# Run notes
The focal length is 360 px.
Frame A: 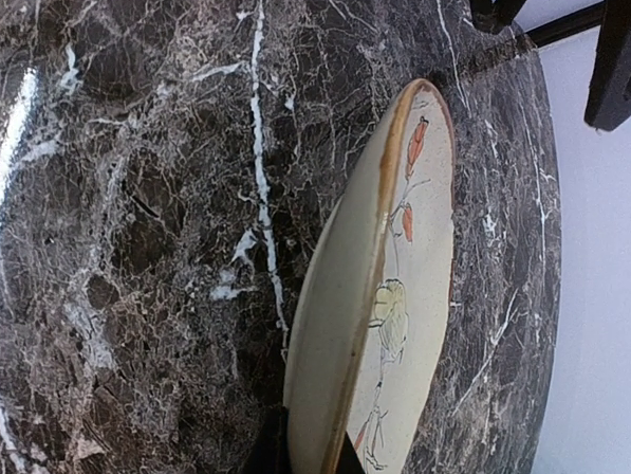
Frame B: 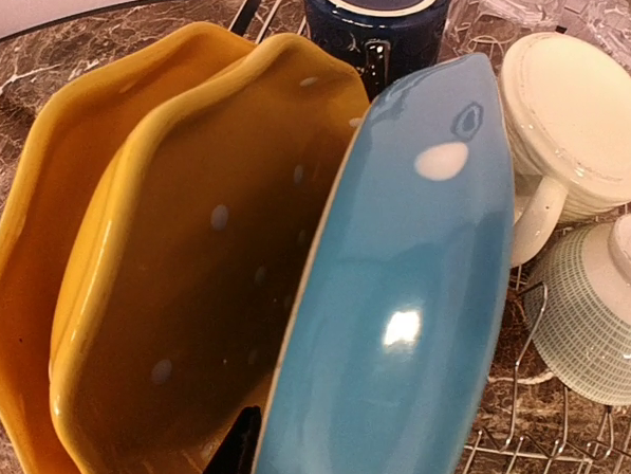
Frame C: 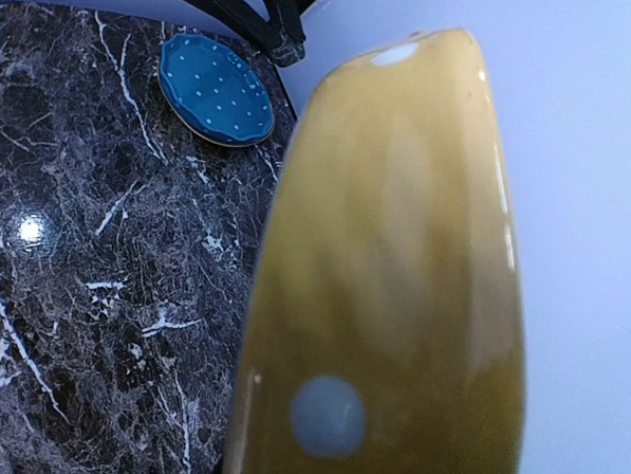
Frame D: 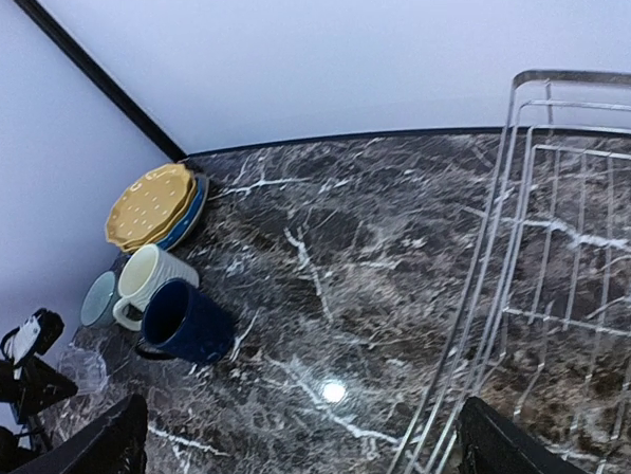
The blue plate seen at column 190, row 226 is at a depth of 58.0cm.
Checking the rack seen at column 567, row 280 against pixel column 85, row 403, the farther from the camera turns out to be pixel column 85, row 403.
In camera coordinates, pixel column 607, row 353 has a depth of 22.2cm.
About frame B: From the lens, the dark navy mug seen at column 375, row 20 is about 15.6cm away.
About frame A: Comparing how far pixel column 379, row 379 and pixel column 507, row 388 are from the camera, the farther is pixel column 507, row 388.
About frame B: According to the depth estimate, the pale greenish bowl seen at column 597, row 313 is 12.9cm from the camera.
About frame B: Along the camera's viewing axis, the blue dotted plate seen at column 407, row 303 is 5.1cm out.
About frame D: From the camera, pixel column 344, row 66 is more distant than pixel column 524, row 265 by 15.7cm.
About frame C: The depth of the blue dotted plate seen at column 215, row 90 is 47.5cm.
